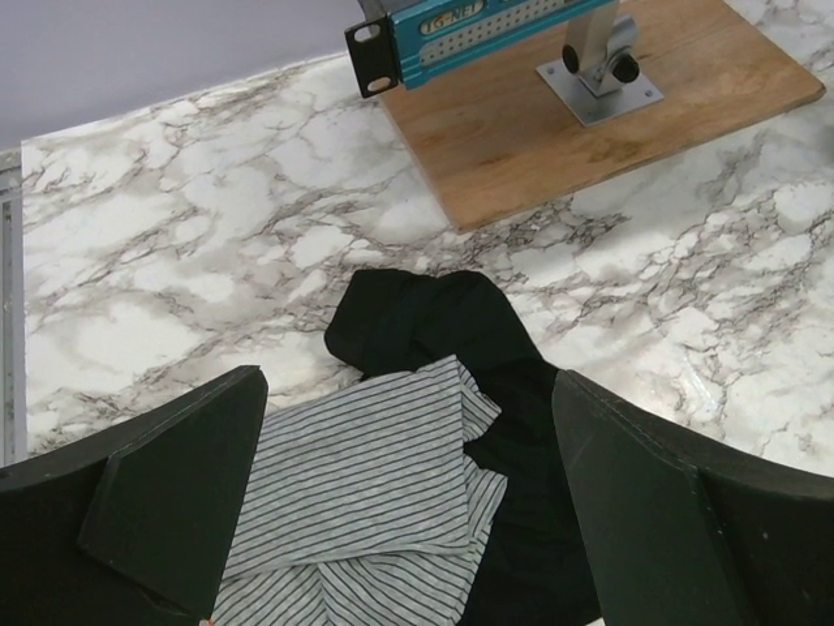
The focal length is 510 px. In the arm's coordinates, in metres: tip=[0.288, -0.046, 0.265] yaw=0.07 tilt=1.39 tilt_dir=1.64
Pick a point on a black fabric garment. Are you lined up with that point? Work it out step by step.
Black fabric garment: at (400, 320)
Going straight down, the gripper lands at: (422, 508)
Gap right in the picture ≈ -0.016 m
Gap up in the picture ≈ 0.140 m
Picture right, in the arm's axes = (cos(yaw), sin(yaw)) = (cos(0.07), sin(0.07)) = (0.998, 0.070)
Picture up, in the arm's axes = (-sin(yaw), cos(yaw)) = (-0.070, 0.998)
Move = gap right × picture right + gap up × picture up = -0.016 × (0.998, 0.070) + 0.140 × (-0.070, 0.998) = (-0.026, 0.139) m
Target = tip + move = (0.288, -0.046) + (-0.026, 0.139) = (0.262, 0.093) m
Distance to move = √((-0.026)² + 0.139²) = 0.141 m
Lined up (within 0.02 m)? 0.141 ≥ 0.02, so no
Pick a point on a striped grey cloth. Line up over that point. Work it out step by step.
Striped grey cloth: at (366, 521)
Going straight down, the gripper lands at: (422, 508)
Gap right in the picture ≈ -0.037 m
Gap up in the picture ≈ -0.007 m
Picture right, in the arm's axes = (cos(yaw), sin(yaw)) = (cos(0.07), sin(0.07)) = (0.998, 0.070)
Picture up, in the arm's axes = (-sin(yaw), cos(yaw)) = (-0.070, 0.998)
Move = gap right × picture right + gap up × picture up = -0.037 × (0.998, 0.070) + (-0.007) × (-0.070, 0.998) = (-0.036, -0.010) m
Target = tip + move = (0.288, -0.046) + (-0.036, -0.010) = (0.252, -0.056) m
Distance to move = √((-0.036)² + (-0.010)²) = 0.037 m
Lined up to begin with (within 0.02 m)? 0.037 ≥ 0.02, so no
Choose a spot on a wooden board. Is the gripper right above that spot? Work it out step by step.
Wooden board: at (499, 149)
Going straight down, the gripper lands at: (422, 508)
Gap right in the picture ≈ 0.080 m
Gap up in the picture ≈ 0.341 m
Picture right, in the arm's axes = (cos(yaw), sin(yaw)) = (cos(0.07), sin(0.07)) = (0.998, 0.070)
Picture up, in the arm's axes = (-sin(yaw), cos(yaw)) = (-0.070, 0.998)
Move = gap right × picture right + gap up × picture up = 0.080 × (0.998, 0.070) + 0.341 × (-0.070, 0.998) = (0.056, 0.346) m
Target = tip + move = (0.288, -0.046) + (0.056, 0.346) = (0.344, 0.300) m
Distance to move = √(0.056² + 0.346²) = 0.351 m
Lined up (within 0.02 m)? 0.351 ≥ 0.02, so no
